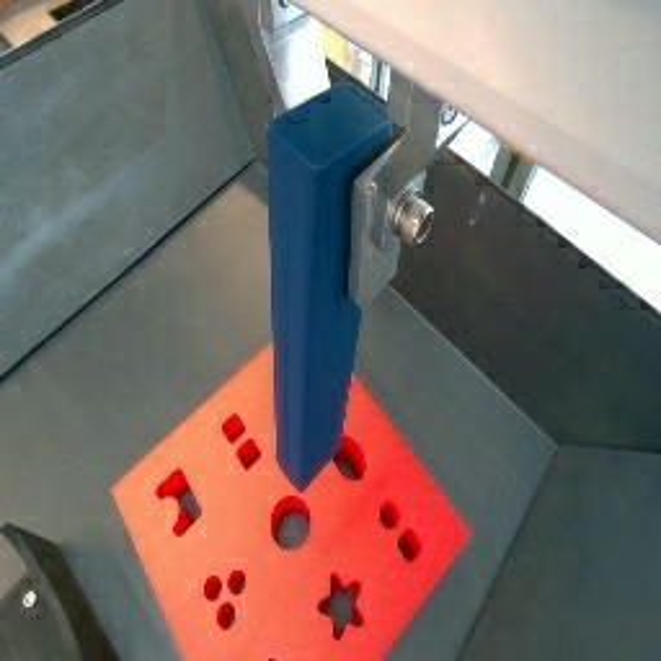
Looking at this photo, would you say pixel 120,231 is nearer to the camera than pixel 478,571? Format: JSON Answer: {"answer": false}
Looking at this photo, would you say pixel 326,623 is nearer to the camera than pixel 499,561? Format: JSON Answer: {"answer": true}
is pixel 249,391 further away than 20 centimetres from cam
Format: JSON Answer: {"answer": true}
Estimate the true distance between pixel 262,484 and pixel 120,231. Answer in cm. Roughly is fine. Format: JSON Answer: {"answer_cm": 31}
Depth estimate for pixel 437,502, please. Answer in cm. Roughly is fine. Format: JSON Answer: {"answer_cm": 36}
